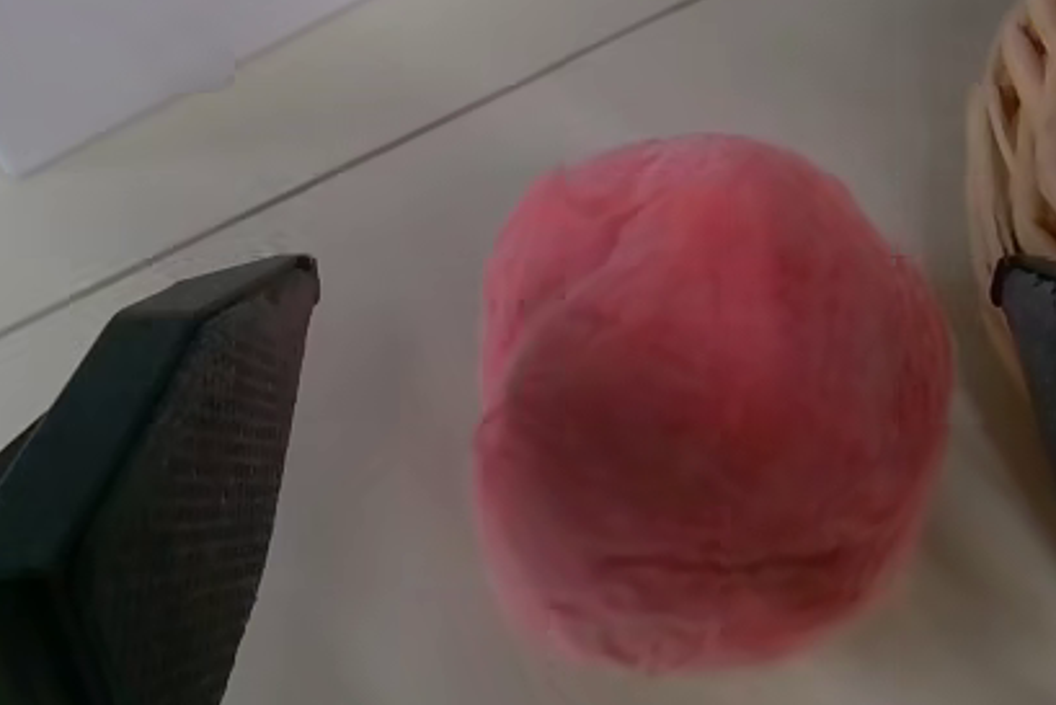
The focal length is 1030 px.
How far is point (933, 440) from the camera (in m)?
0.111
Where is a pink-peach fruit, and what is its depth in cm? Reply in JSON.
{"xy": [708, 401], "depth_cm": 10.0}
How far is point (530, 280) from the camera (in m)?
0.116
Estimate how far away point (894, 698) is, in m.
0.123
